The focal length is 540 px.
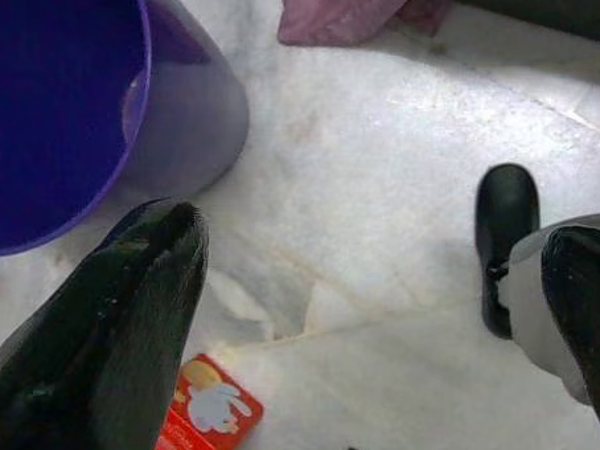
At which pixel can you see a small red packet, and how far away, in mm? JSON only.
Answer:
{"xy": [197, 434], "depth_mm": 544}

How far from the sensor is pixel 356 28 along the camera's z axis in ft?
1.869

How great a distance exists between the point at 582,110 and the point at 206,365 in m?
0.505

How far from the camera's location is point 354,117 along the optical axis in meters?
0.607

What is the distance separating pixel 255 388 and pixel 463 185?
335mm

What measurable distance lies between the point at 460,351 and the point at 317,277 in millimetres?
181

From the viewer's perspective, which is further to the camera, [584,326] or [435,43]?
[435,43]

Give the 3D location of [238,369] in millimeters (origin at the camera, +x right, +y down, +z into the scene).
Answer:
(-71, 171, 647)

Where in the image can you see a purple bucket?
(35,60)

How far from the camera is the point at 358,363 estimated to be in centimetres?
61.5

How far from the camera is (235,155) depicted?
0.607 metres

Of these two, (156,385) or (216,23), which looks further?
(216,23)

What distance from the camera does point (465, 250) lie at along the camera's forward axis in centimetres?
58.2

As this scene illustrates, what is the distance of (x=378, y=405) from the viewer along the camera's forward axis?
2.002 ft

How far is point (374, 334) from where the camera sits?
610 mm

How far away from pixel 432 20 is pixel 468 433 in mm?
458

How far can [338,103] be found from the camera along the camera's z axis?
610 mm

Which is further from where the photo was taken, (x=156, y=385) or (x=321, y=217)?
(x=321, y=217)

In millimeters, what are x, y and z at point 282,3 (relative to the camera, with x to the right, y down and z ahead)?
(-20, -250, 596)
